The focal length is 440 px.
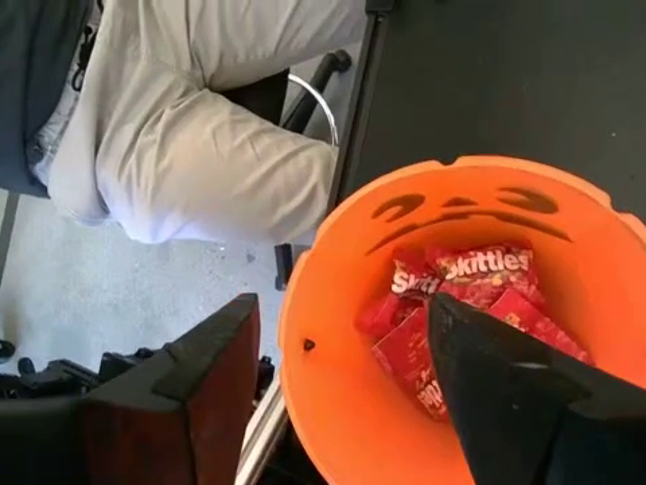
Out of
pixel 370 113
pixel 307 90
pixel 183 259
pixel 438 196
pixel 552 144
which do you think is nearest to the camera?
pixel 438 196

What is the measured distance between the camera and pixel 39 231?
1618 mm

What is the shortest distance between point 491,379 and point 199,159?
1.813 ft

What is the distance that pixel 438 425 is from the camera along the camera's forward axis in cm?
28.4

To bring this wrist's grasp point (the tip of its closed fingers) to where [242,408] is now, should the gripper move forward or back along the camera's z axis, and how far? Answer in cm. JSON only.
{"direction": "back", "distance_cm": 2.2}

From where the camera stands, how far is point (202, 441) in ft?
0.206

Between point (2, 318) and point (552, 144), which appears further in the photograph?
point (2, 318)

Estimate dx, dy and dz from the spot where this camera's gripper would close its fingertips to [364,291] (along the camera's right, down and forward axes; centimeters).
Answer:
(2.2, 1.6, 19.5)

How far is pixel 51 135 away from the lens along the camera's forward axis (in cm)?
56.8

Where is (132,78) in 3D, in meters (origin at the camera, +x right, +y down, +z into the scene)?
(-0.256, -0.220, 0.571)

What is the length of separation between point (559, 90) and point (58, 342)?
171.8 cm

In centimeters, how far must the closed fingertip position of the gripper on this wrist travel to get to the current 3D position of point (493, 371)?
4.1

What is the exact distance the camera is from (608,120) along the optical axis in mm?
299

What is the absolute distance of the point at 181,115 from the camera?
0.590 m

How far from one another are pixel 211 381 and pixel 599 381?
0.189 ft

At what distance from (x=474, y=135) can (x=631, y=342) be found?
0.179 m

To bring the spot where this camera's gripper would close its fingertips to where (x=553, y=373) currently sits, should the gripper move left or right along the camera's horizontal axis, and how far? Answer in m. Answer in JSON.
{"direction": "right", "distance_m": 0.029}

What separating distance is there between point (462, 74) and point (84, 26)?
0.493 m

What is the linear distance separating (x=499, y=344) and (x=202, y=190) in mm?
546

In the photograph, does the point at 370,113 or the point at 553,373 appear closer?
the point at 553,373

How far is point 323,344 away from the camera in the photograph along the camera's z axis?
0.259 metres

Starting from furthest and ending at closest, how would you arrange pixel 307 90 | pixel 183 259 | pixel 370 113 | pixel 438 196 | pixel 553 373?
pixel 183 259
pixel 307 90
pixel 370 113
pixel 438 196
pixel 553 373

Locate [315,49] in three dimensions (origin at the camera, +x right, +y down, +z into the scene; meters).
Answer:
(-0.012, -0.288, 0.648)

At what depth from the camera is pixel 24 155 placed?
57.6 cm

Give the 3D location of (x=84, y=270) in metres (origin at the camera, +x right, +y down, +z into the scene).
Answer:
(-0.850, 0.098, 1.511)

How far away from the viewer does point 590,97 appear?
0.998ft

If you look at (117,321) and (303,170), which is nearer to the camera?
(303,170)
